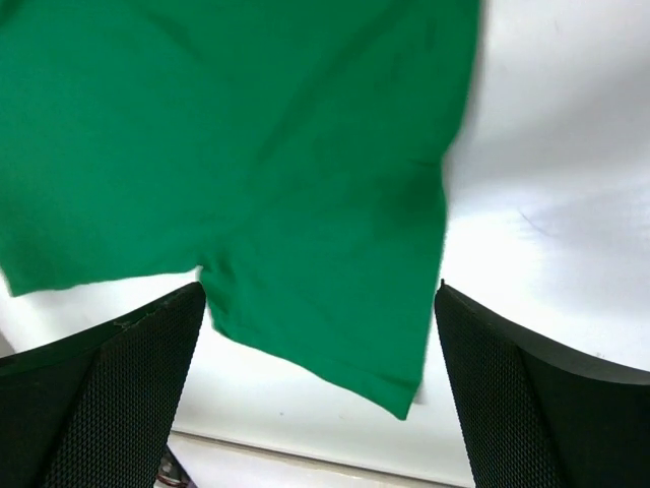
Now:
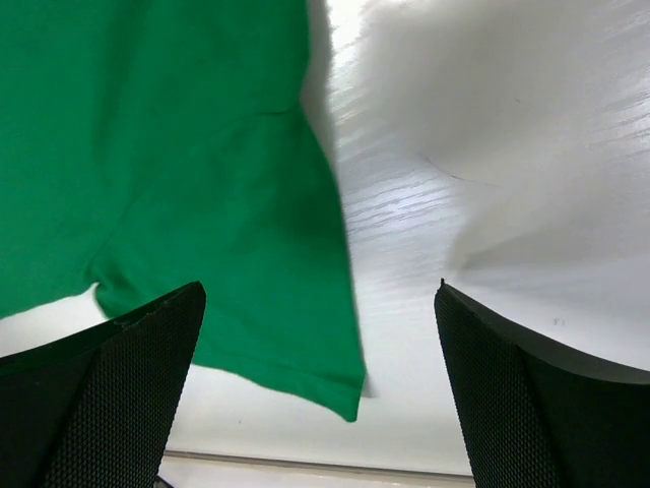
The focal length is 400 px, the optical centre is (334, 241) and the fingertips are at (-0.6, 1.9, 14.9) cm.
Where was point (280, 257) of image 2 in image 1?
[378, 269]
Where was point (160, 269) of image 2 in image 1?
[266, 264]
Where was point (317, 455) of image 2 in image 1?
[346, 455]
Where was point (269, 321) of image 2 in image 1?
[350, 322]
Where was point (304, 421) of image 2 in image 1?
[349, 418]
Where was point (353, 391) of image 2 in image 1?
[407, 394]
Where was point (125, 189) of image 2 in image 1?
[263, 195]
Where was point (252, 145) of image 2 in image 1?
[388, 184]
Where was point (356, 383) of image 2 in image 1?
[412, 387]
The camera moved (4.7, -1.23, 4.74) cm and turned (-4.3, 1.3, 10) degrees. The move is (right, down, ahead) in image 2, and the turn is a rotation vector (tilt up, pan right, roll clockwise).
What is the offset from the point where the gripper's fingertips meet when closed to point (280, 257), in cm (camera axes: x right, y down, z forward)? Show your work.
In image 1: (378, 269)
Lens distortion: small
With the camera's turn undone = (378, 269) rotated by (4.3, -1.3, -10) degrees = (370, 232)
Parallax in x = 370 - 280 = 90 px
Pixels from centre = 370 - 334 = 36 px
Depth = (focal length * move right - pixels from centre * move ahead) / parallax = (400 * 4.7 - 36 * 4.74) / 90 = (1880 - 170.64) / 90 = 1709.36 / 90 = 19.0 cm
Right of the camera = (x - centre x) * depth / focal length = (280 - 334) * 19.0 / 400 = -2.6 cm
Down from the camera = (y - centre y) * depth / focal length = (257 - 241) * 19.0 / 400 = 0.8 cm
From the fingertips = (right, down, depth) - fingertips = (-2.6, 0.8, 19.0) - (-0.6, 1.9, 14.9) = (-2.0, -1.1, 4.1) cm
Between the fingers? no
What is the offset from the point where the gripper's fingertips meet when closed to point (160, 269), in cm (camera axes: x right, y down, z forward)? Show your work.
In image 1: (266, 264)
Lens distortion: small
With the camera's turn undone = (266, 264) rotated by (4.3, -1.3, -10) degrees = (259, 246)
Parallax in x = 259 - 160 = 99 px
Pixels from centre = 259 - 334 = -75 px
Depth = (focal length * move right - pixels from centre * move ahead) / parallax = (400 * 4.7 - (-75) * 4.74) / 99 = (1880 - (-355.5)) / 99 = 2235.5 / 99 = 22.6 cm
Right of the camera = (x - centre x) * depth / focal length = (160 - 334) * 22.6 / 400 = -9.8 cm
Down from the camera = (y - centre y) * depth / focal length = (269 - 241) * 22.6 / 400 = 1.6 cm
From the fingertips = (right, down, depth) - fingertips = (-9.8, 1.6, 22.6) - (-0.6, 1.9, 14.9) = (-9.2, -0.3, 7.7) cm
Between the fingers? no
